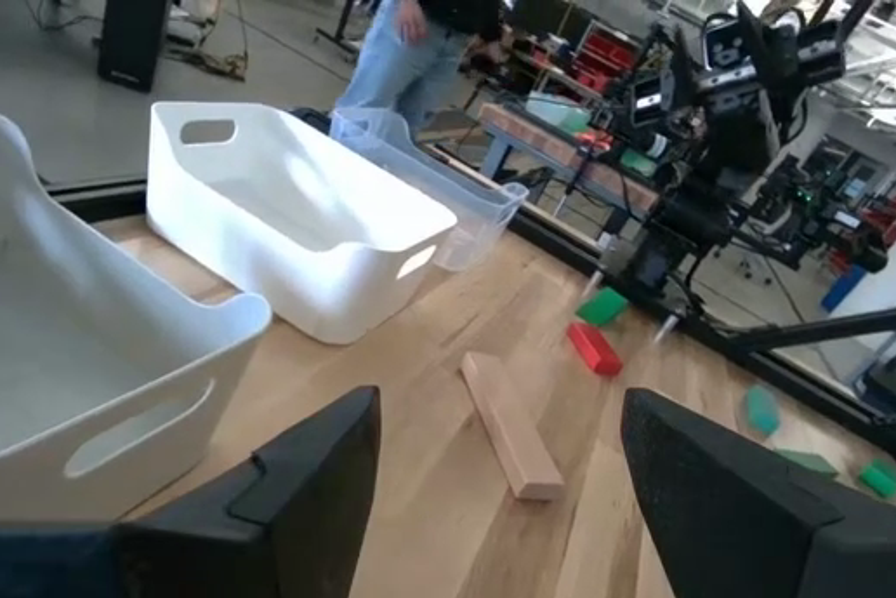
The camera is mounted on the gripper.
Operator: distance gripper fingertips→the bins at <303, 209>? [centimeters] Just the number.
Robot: 41.7
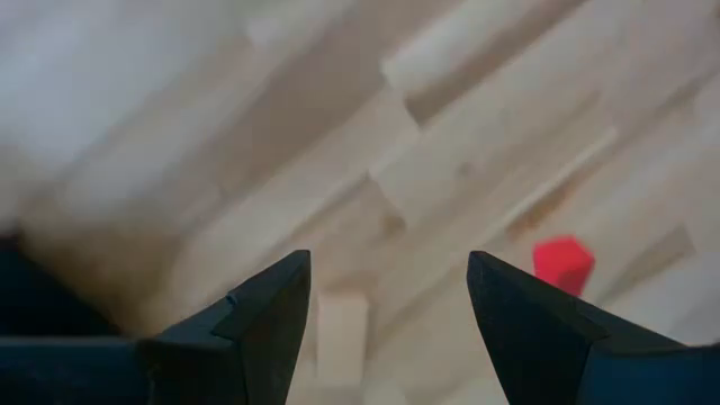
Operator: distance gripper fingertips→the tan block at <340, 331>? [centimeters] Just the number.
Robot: 15.1
